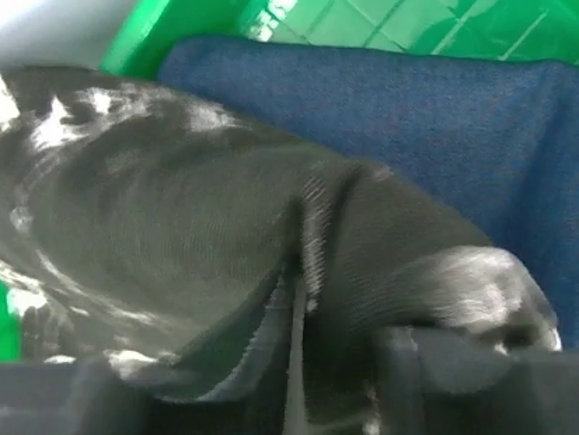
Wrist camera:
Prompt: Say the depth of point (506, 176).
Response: Its depth is about 8.2 inches.

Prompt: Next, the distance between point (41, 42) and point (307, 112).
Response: About 4.5 inches, straight-line.

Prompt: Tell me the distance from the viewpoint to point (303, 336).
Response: Depth: 4.6 inches.

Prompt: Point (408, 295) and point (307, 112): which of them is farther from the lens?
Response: The more distant is point (307, 112).

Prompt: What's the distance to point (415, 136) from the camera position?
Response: Roughly 8.6 inches.

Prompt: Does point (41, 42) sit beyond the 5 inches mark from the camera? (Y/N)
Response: Y

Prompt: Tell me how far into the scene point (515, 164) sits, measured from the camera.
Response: 8.1 inches, roughly.

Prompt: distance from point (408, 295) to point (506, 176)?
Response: Looks like 4.8 inches.

